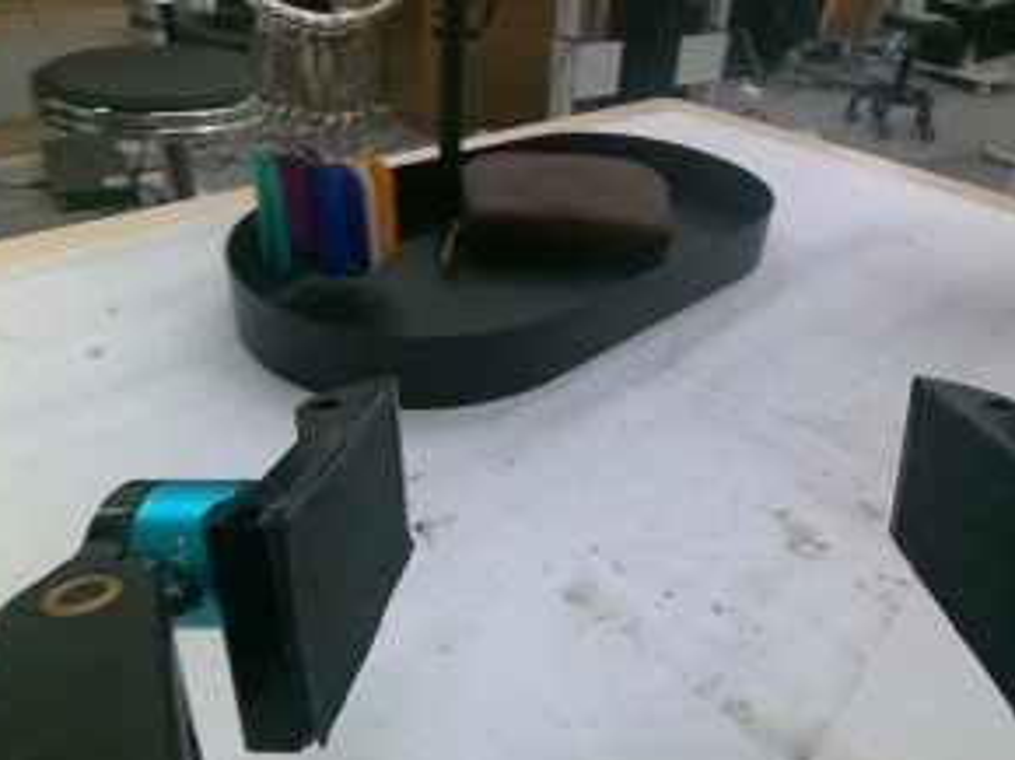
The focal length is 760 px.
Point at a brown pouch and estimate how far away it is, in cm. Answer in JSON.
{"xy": [554, 208], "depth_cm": 36.9}
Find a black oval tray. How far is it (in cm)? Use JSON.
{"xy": [446, 309], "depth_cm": 33.3}
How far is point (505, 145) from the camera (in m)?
0.429
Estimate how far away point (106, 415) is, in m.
0.253
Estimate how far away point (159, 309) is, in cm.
31.0
